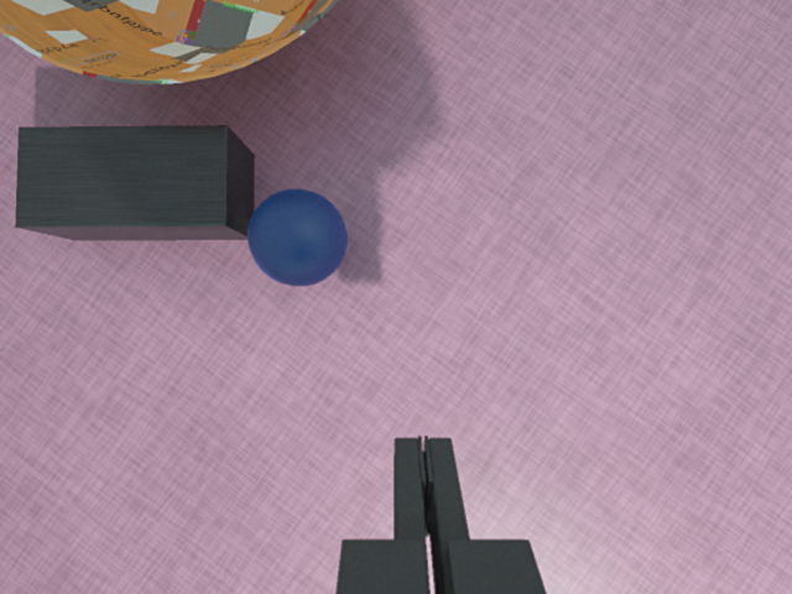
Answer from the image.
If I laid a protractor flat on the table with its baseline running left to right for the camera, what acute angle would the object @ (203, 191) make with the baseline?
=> 0 degrees
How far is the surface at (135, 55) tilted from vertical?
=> 44 degrees
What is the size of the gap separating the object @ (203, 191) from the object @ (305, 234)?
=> 0.6 cm
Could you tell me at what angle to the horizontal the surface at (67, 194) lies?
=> 0 degrees
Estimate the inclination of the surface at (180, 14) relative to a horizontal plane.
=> 0 degrees
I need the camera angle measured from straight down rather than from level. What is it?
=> 2 degrees
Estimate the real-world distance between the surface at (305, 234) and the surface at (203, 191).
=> 4.6 cm
